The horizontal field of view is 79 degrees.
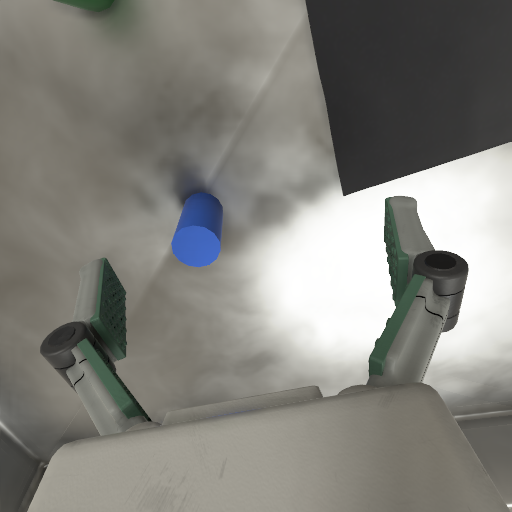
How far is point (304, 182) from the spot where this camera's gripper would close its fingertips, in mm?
66

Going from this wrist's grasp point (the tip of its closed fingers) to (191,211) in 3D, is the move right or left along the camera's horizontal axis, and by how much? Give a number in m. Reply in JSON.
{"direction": "left", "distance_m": 0.031}

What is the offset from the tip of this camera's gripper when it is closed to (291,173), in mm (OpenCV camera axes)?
(27, -47, 33)

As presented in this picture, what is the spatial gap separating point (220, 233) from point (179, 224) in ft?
0.07

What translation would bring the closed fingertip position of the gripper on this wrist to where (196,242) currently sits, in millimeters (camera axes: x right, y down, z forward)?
(-27, -3, 4)

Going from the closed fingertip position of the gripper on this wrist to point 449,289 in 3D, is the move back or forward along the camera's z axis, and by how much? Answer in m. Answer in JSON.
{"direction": "back", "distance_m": 0.061}

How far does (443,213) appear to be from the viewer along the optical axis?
213 mm

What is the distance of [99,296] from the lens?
12.7cm

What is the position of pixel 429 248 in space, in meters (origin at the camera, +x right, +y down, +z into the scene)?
(0.063, -0.003, 0.111)

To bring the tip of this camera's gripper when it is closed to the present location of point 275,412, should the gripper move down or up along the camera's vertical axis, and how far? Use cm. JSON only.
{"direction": "down", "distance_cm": 3.4}

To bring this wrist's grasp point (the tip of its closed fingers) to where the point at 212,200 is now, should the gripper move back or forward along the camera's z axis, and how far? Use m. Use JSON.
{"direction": "forward", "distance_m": 0.031}

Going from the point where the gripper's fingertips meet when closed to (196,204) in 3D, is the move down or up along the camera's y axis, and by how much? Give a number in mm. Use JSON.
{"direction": "up", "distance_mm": 26}

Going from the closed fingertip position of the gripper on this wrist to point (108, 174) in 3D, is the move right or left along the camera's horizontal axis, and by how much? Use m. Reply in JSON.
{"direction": "left", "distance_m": 0.084}

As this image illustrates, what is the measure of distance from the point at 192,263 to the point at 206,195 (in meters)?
0.05

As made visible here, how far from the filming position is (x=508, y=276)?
248 millimetres

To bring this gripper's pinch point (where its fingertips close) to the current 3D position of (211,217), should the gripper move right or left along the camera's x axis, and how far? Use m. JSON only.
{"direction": "left", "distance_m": 0.020}

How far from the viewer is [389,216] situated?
0.439 feet

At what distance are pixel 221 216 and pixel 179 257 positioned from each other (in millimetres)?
38

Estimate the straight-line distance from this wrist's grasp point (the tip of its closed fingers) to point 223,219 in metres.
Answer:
0.05

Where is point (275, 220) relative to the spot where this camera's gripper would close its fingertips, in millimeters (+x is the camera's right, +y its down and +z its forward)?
(18, -20, 50)
